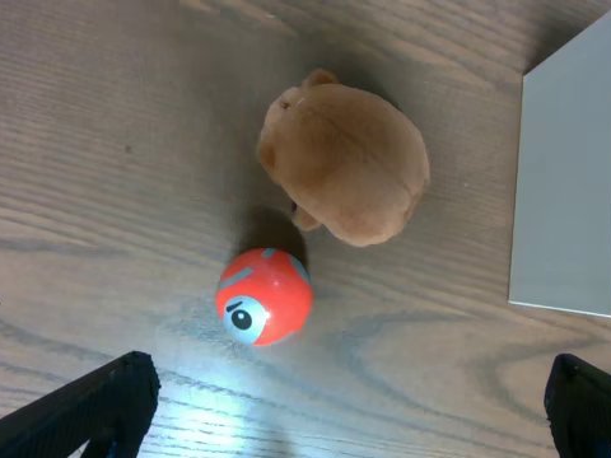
> How far away from the viewer does the surface at (279, 228) sit? I need it in m. Answer in a sentence.
The surface at (279, 228) lies at roughly 0.296 m from the camera.
> Can you tell how far the surface at (182, 361) is from the camera? I need it in m. Answer in a sentence.
The estimated depth of the surface at (182, 361) from the camera is 0.282 m.
> Can you tell how far the surface at (69, 277) is from the camera? I need it in m. Answer in a sentence.
The distance from the camera to the surface at (69, 277) is 0.282 m.
> The surface at (561, 57) — depth? I need it in m. Answer in a sentence.
Relative to the camera, the surface at (561, 57) sits at a depth of 0.277 m.
> Compute the depth of the surface at (144, 277) in camera coordinates. I need it in m. Tell me briefly.
The surface at (144, 277) is at a depth of 0.285 m.
> From the camera's point of view, is the surface at (453, 420) or the surface at (275, 159) farther away? Answer in a sentence.
In terms of distance to the camera, between the surface at (275, 159) and the surface at (453, 420) the larger belongs to the surface at (453, 420).
> Say how far the surface at (453, 420) is from the surface at (275, 159). I need it in m. Answer in a sentence.
The actual distance between the surface at (453, 420) and the surface at (275, 159) is close to 0.225 m.
> Distance between the surface at (561, 57) and the surface at (144, 277) please
I need it in m. Answer in a sentence.
The segment joining the surface at (561, 57) and the surface at (144, 277) has a length of 0.328 m.
